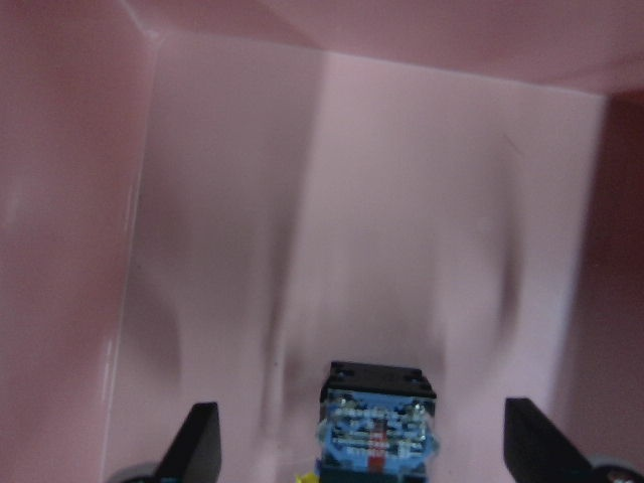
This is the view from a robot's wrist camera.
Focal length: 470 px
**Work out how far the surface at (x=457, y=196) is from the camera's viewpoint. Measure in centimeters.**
16.3 cm or so.

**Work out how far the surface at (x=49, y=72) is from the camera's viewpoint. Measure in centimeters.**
11.7 cm or so.

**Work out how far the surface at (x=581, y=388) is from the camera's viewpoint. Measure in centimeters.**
16.6 cm or so.

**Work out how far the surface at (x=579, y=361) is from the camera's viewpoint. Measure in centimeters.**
16.5 cm or so.

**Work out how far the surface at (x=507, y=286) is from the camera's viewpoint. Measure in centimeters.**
16.4 cm or so.

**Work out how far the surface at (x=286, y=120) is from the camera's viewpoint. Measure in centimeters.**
16.2 cm or so.

